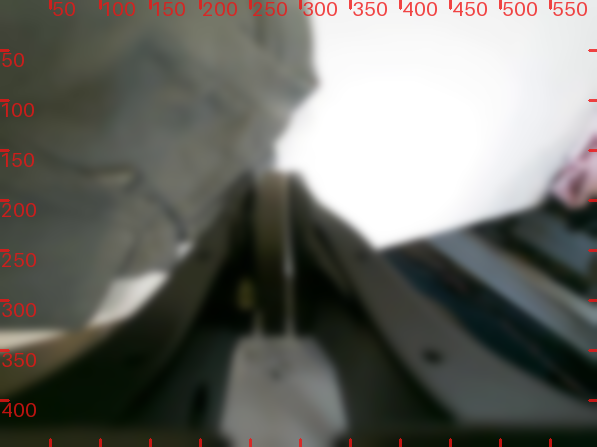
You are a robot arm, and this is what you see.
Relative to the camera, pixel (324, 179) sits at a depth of 313 millimetres.
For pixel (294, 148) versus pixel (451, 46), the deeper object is pixel (451, 46).
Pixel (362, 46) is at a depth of 258 millimetres.
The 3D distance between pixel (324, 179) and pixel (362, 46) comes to 100 millimetres.
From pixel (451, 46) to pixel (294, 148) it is 174 millimetres.
